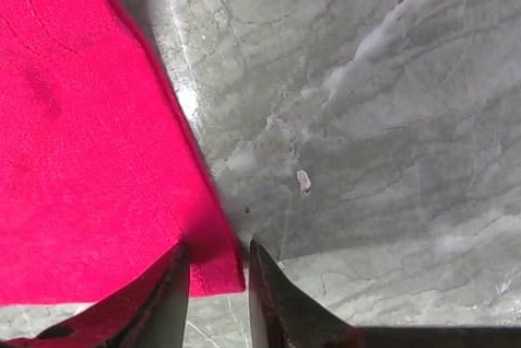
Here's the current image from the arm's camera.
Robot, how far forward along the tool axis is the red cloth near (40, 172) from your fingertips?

1.2 cm

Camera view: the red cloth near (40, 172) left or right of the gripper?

left

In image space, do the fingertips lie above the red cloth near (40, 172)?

no

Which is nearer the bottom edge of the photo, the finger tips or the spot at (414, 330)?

the spot at (414, 330)

